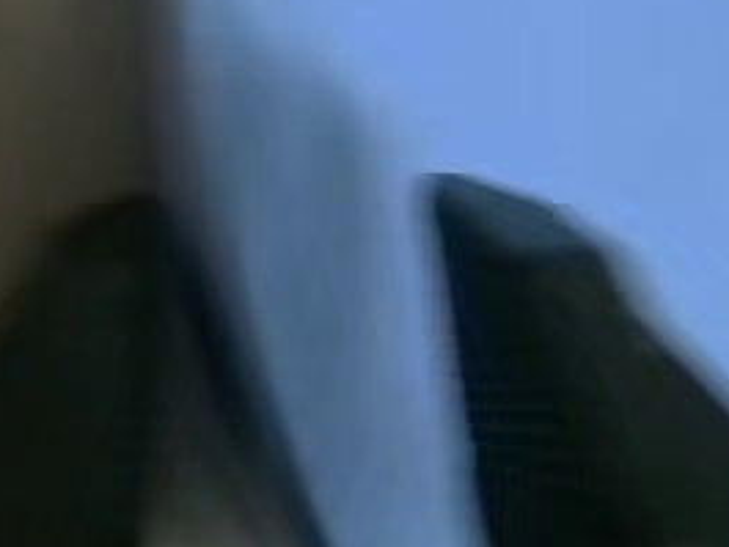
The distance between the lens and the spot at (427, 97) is 0.13 m.
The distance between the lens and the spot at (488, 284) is 0.08 m.
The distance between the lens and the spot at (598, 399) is 0.08 m.
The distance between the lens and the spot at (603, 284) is 0.08 m.
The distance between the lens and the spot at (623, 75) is 0.16 m.
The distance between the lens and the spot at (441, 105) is 0.13 m.
